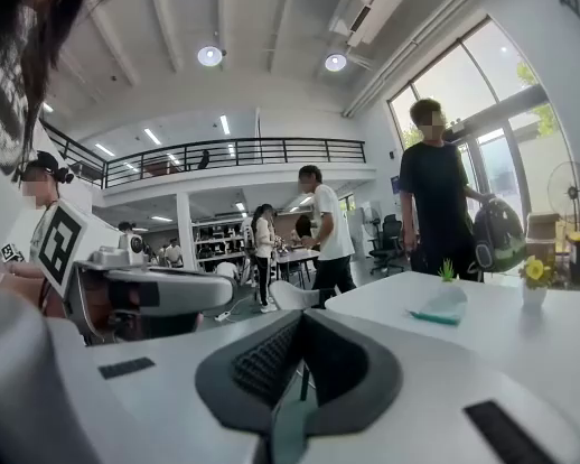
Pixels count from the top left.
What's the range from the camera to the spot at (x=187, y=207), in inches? About 139.2in.
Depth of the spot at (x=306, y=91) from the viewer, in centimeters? About 408.5cm.
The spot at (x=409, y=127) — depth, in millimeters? About 3166mm.
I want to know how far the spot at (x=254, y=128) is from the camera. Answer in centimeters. About 437.1cm.
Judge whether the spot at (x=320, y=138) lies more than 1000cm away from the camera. No.
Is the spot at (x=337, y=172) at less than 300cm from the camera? No.
